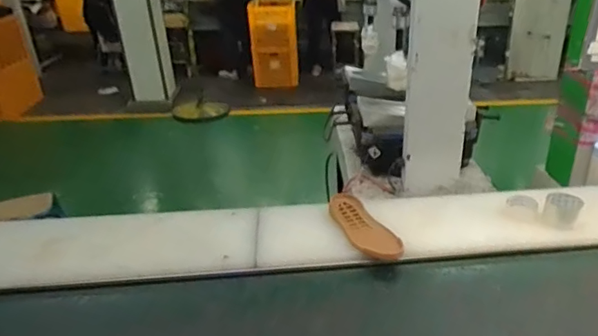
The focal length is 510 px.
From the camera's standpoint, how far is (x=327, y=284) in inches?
45.27

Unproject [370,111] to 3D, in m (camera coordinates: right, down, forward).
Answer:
(0.233, -0.175, 1.589)

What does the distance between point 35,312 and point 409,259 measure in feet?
2.76

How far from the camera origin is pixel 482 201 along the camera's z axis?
1321 millimetres

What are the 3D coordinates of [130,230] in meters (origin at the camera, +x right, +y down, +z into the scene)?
(-0.400, 0.160, 1.307)

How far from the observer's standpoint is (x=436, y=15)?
1.21 m

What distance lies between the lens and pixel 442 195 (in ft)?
4.54

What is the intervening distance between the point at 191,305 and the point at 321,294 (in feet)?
0.90

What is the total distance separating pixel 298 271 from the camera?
46.79 inches

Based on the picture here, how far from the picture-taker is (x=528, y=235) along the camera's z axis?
1.21 meters

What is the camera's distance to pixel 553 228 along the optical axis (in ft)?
3.97

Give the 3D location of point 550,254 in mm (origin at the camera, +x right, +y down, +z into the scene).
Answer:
(645, 222, 1197)

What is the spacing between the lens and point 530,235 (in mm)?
1210

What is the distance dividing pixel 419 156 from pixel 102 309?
871 millimetres

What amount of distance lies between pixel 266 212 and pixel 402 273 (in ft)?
1.32

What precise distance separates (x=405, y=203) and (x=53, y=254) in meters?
0.88

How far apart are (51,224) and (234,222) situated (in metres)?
0.45

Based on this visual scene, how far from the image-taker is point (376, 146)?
5.078 ft
